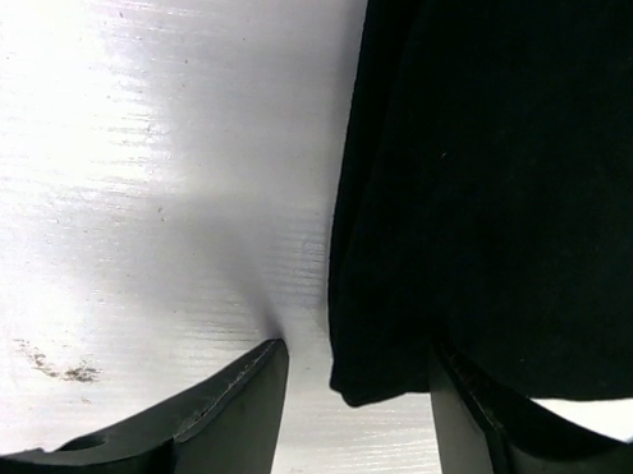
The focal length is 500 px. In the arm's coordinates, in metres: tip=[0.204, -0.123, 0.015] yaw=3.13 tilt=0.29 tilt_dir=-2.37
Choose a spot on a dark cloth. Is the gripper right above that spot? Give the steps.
Dark cloth: pixel (565, 194)
Going straight down, the gripper lands at: (359, 348)
Gap right in the image ≈ 0.052 m
Gap up in the image ≈ 0.048 m
Image right, in the arm's axes = (cos(yaw), sin(yaw)) = (cos(3.13), sin(3.13)) = (-1.000, 0.012)
Image up, in the arm's axes = (-sin(yaw), cos(yaw)) = (-0.012, -1.000)
Move = gap right * image right + gap up * image up = 0.052 * (-1.000, 0.012) + 0.048 * (-0.012, -1.000) = (-0.053, -0.047) m
Target = tip + move = (0.204, -0.123) + (-0.053, -0.047) = (0.151, -0.170) m
Distance to move = sqrt((-0.053)^2 + (-0.047)^2) = 0.071 m
Lined up (within 0.02 m)? 0.071 >= 0.02, so no
